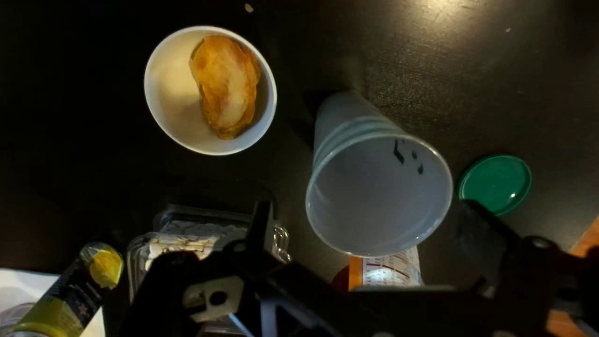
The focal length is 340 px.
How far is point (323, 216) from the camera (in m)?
0.258
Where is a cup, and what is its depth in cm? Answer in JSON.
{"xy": [379, 193], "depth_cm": 29.6}
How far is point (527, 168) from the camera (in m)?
0.409
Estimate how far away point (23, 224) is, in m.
0.439
